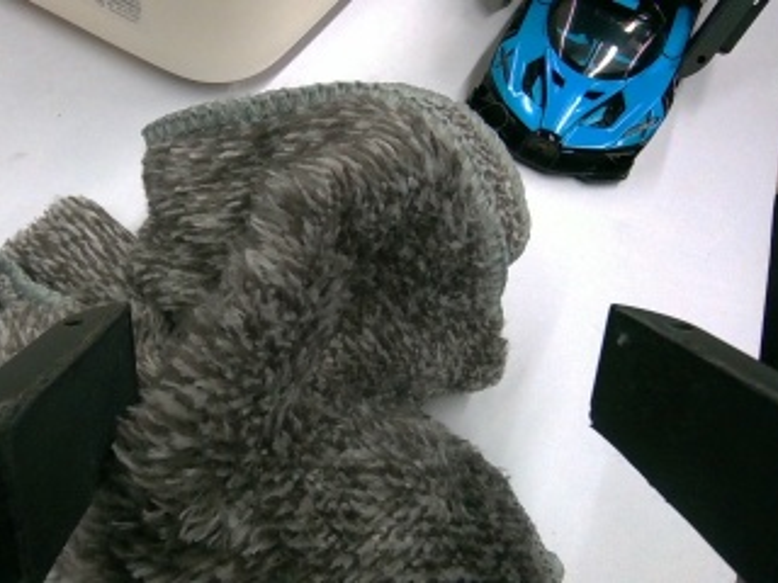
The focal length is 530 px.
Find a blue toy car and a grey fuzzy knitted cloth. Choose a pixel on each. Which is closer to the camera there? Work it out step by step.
Blue toy car: at (574, 91), depth: about 19.6 cm
Grey fuzzy knitted cloth: at (309, 270), depth: about 8.0 cm
Depths: 8.0 < 19.6
Closer: grey fuzzy knitted cloth
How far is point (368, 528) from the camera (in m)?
0.08
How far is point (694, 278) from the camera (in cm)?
19.0
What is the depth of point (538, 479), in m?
0.15
